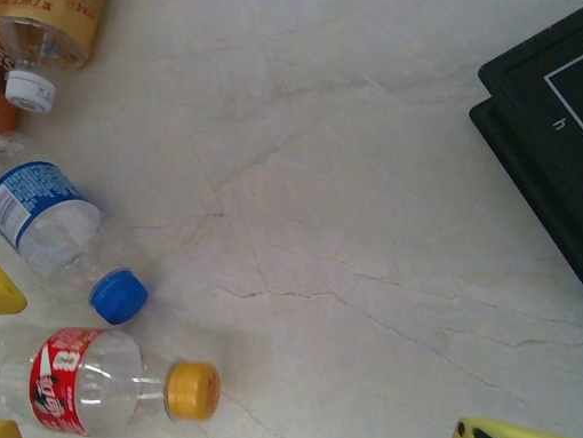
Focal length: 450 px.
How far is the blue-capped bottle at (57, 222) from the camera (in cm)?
27.0
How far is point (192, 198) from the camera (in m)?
0.287
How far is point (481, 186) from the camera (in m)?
0.223
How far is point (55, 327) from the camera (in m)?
0.317
